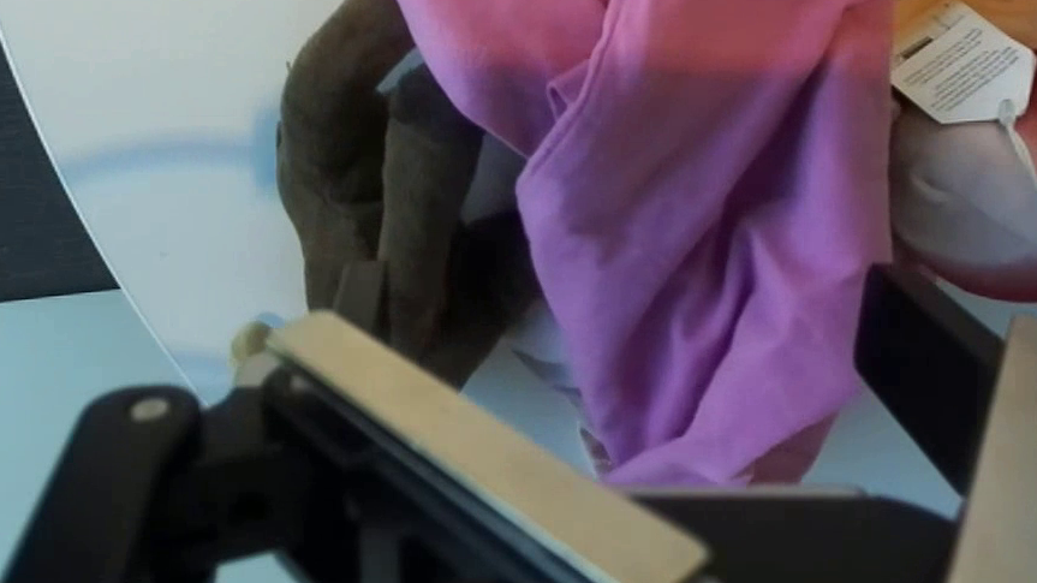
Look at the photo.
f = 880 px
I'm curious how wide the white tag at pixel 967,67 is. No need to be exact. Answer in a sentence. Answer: The white tag at pixel 967,67 measures 4 centimeters across.
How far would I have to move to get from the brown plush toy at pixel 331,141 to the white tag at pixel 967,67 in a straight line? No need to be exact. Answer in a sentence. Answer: distance from the brown plush toy at pixel 331,141 to the white tag at pixel 967,67 is roughly 19 centimeters
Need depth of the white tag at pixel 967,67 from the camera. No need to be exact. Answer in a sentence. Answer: The distance between the lens and the white tag at pixel 967,67 is 27 centimeters.
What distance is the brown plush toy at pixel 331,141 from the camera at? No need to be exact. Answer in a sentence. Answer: The brown plush toy at pixel 331,141 has a depth from the camera of 27 centimeters.
